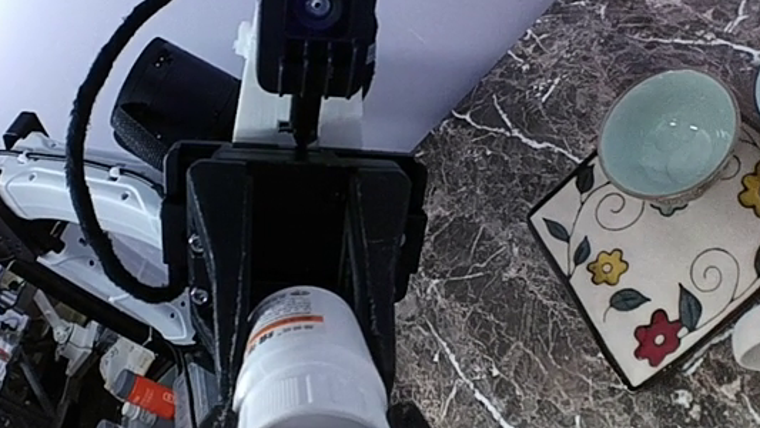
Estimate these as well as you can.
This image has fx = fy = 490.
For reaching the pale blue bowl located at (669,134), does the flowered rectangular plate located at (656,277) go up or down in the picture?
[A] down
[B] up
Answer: [B] up
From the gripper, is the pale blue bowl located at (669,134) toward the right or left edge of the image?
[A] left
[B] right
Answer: [B] right
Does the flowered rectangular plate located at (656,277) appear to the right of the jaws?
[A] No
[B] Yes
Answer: [B] Yes
